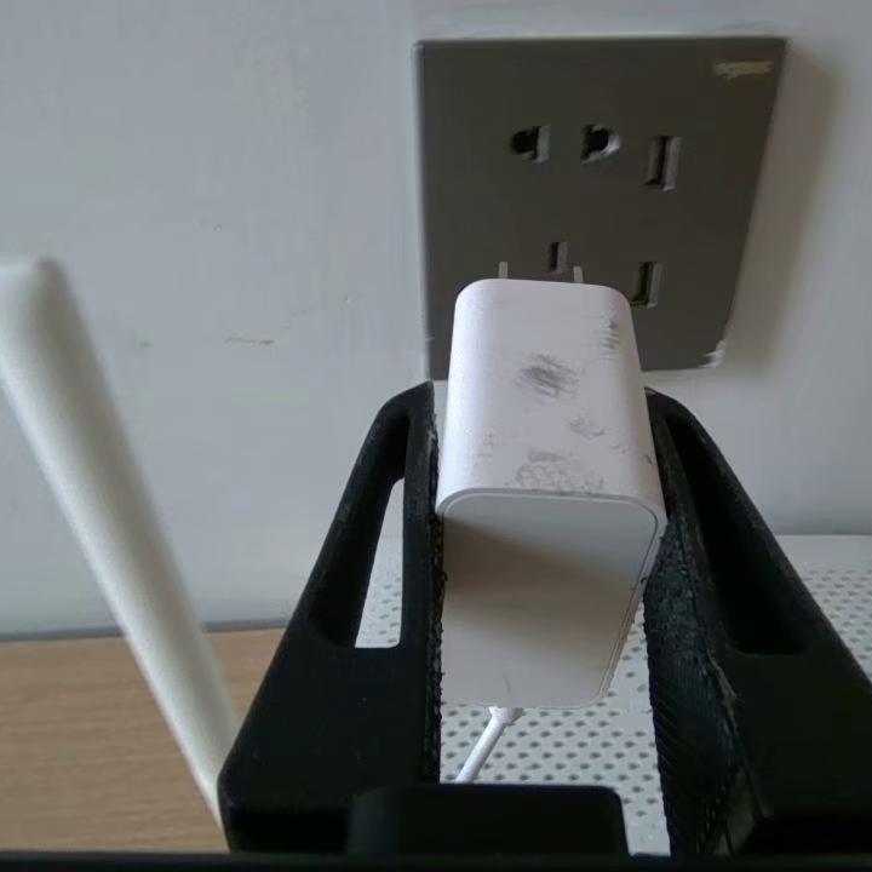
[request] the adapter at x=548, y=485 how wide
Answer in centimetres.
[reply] Roughly 2.7 cm.
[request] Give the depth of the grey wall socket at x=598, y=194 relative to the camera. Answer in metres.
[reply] Looks like 0.194 m.
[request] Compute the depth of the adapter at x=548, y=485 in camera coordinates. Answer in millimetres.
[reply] About 93 mm from the camera.
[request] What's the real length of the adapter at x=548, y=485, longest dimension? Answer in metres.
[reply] It's 0.068 m long.
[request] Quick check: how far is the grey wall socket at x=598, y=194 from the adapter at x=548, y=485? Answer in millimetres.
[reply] Estimated: 123 mm.
